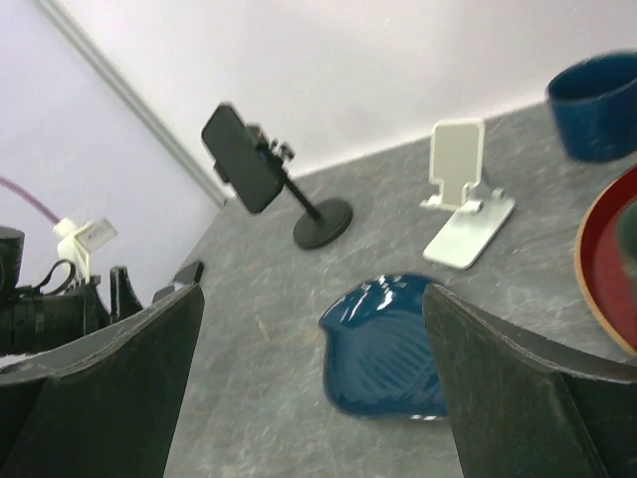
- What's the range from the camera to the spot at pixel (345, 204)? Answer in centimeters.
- About 63.9 centimeters.
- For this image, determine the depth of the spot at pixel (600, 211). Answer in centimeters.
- About 36.3 centimeters.
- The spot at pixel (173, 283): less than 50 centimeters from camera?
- No.
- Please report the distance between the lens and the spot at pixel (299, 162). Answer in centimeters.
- About 88.6 centimeters.
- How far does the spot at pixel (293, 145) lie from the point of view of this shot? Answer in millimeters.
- About 856 millimeters.
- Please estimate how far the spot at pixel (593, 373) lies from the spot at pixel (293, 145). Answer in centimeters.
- About 82.9 centimeters.
